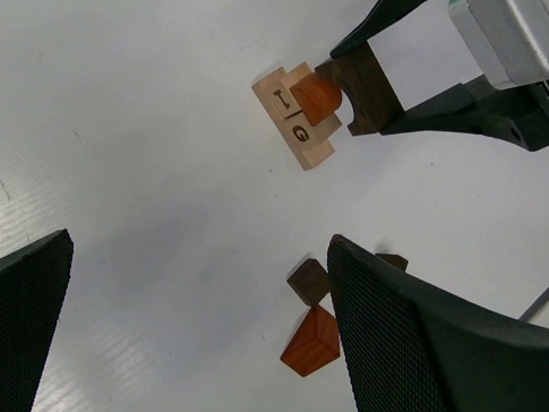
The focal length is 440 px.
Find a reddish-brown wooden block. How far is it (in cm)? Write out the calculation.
Pixel: (312, 348)
Opposite edges: (297, 332), (337, 358)
Apparent size = √((337 - 297)² + (358 - 332)²) = 48 px
Physical size ≈ 3.7 cm
Depth = focal length × physical size / apparent size = 440 × 3.7 / 48 = 33.9 cm
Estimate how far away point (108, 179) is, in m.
0.34
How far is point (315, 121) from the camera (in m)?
0.35
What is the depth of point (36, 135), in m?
0.33
